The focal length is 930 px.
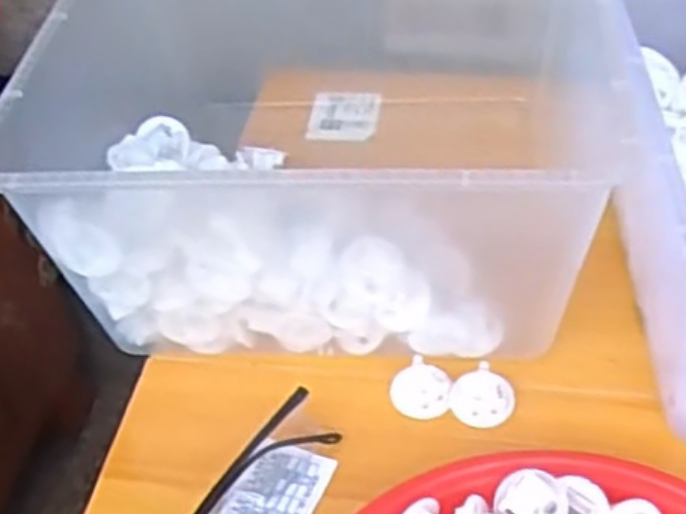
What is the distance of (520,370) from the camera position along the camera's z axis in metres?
0.49

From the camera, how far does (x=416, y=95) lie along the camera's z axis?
68.9 cm

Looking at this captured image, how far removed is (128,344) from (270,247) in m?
0.12

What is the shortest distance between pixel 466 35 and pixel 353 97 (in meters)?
0.12

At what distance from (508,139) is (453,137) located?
3.8cm

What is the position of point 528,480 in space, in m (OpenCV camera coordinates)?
(0.083, 0.100, 0.410)

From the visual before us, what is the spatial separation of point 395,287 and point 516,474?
0.11m

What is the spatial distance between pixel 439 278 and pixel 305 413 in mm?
111

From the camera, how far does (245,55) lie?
2.509ft

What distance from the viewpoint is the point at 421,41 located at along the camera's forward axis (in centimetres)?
76.6

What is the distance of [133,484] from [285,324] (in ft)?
0.37

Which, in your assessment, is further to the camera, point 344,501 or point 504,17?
point 504,17

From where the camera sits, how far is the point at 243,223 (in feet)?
1.51

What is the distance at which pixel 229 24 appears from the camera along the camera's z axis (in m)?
0.74

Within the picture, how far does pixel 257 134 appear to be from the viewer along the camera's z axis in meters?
0.67

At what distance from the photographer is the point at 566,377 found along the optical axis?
0.49 meters

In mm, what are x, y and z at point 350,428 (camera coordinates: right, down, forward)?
(4, 88, 474)

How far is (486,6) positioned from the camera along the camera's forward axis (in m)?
0.72

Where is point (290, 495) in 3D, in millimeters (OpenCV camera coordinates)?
(-26, 116, 450)

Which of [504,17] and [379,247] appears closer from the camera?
[379,247]
